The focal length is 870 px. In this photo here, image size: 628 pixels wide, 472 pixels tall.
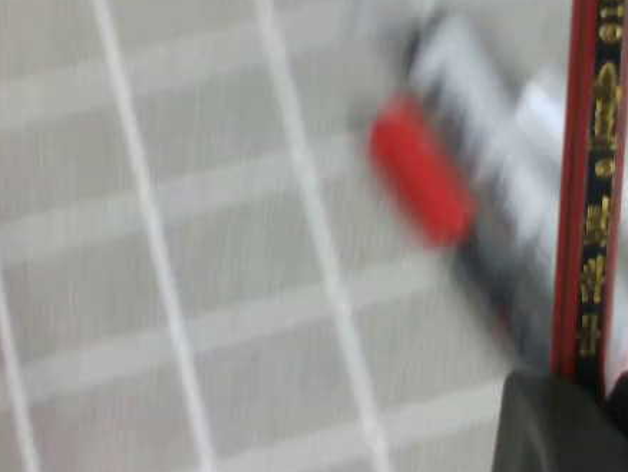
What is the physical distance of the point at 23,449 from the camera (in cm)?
24.9

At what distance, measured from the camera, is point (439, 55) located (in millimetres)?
283

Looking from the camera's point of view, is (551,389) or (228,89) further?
(228,89)

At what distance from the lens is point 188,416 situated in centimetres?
25.5

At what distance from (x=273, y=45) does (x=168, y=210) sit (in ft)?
0.209

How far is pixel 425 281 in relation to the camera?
0.270m

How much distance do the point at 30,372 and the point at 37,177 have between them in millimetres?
61

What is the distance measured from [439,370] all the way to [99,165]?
123 millimetres

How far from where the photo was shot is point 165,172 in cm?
27.1

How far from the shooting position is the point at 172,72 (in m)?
0.278

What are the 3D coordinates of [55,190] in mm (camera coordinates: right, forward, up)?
(-81, 268, 14)

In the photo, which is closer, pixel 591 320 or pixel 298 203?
pixel 591 320

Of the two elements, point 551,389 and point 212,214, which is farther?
point 212,214

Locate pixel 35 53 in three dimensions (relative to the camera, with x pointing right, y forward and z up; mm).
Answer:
(-89, 276, 58)

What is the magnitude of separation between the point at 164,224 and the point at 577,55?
0.581 feet

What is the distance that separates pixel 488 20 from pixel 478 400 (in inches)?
4.78

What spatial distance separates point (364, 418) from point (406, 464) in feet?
0.058

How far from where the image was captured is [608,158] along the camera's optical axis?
0.110 meters

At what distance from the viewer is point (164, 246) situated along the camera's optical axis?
10.49 inches

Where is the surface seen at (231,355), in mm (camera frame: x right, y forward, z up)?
(-25, 260, -36)

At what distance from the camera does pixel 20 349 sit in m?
0.256
